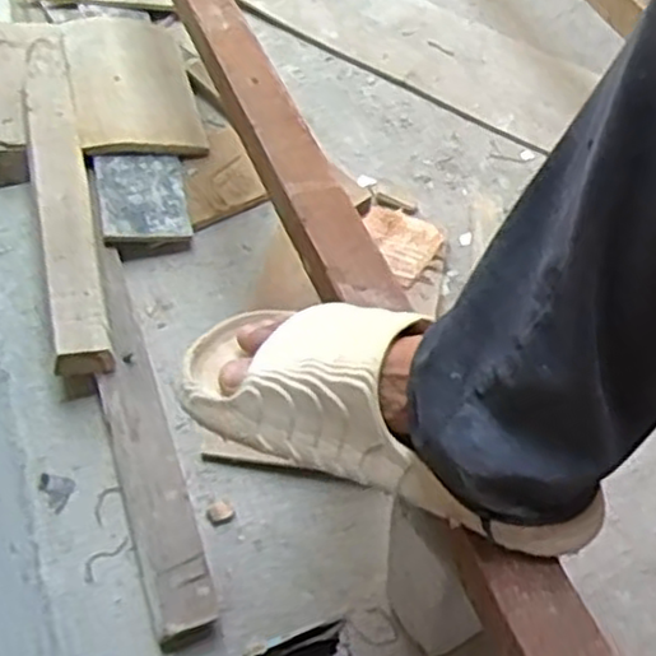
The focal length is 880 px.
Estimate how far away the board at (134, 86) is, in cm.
122.0
